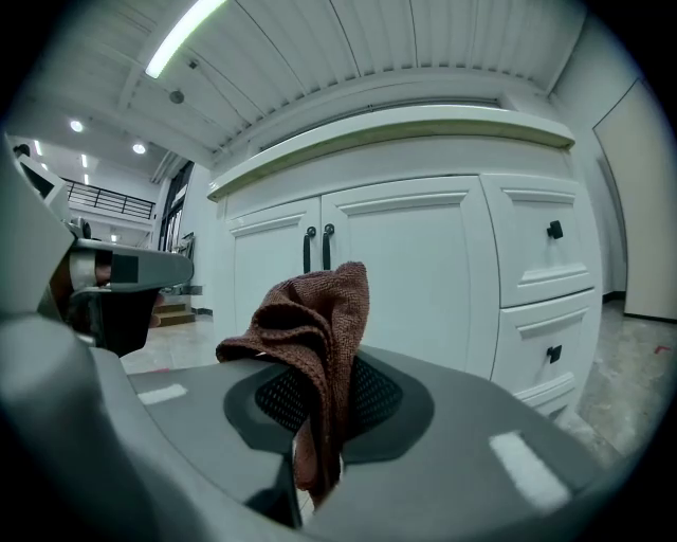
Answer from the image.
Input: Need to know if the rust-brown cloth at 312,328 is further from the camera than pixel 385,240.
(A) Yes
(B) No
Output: B
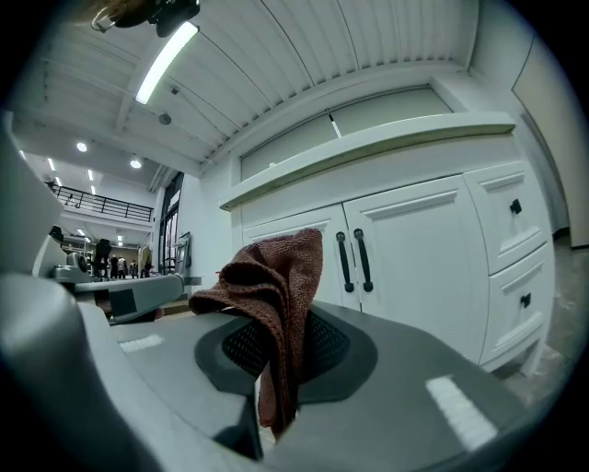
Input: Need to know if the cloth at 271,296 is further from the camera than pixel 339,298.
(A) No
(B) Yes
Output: A
